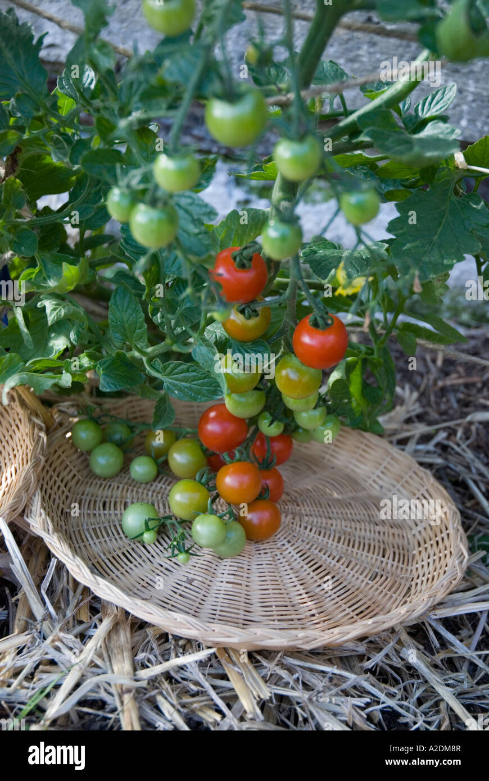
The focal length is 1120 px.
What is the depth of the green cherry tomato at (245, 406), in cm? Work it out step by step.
Edge pixels: (224, 403), (265, 403)
True size ≈ 2.4 cm
Size in pixels = 265 - 224 = 41 px
Depth = focal length · true size / size in pixels = 1120 · 2.4 / 41 = 65.6 cm
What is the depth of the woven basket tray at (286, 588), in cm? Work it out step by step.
Edge pixels: (30, 530), (463, 530)
True size ≈ 27.3 cm
Size in pixels = 463 - 30 = 433 px
Depth = focal length · true size / size in pixels = 1120 · 27.3 / 433 = 70.6 cm
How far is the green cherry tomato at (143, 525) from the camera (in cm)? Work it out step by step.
Edge pixels: (142, 502), (142, 542)
True size ≈ 2.5 cm
Size in pixels = 542 - 502 = 40 px
Depth = focal length · true size / size in pixels = 1120 · 2.5 / 40 = 70.0 cm
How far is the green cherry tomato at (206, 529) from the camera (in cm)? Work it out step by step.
Edge pixels: (208, 513), (208, 549)
True size ≈ 2.1 cm
Size in pixels = 549 - 513 = 36 px
Depth = focal length · true size / size in pixels = 1120 · 2.1 / 36 = 65.3 cm
